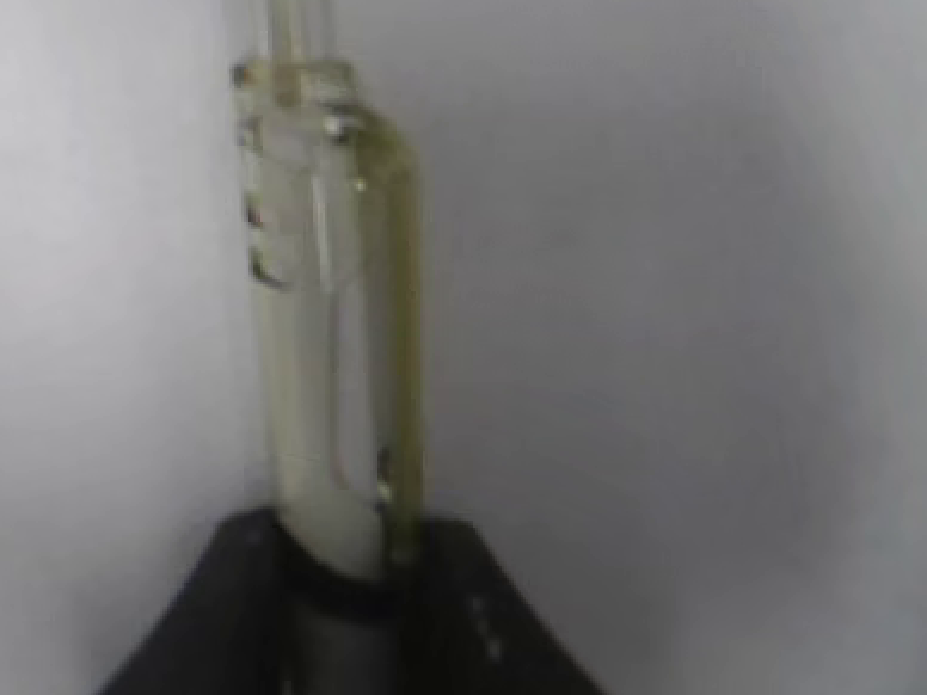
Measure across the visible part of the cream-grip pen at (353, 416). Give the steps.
Physical span ≈ 1.4 cm
Opposite edges: (268, 423), (418, 411)
Apparent span = √((418 - 268)² + (423 - 411)²) = 150 px
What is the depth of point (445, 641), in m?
0.10
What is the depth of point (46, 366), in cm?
10.8
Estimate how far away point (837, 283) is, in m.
0.11
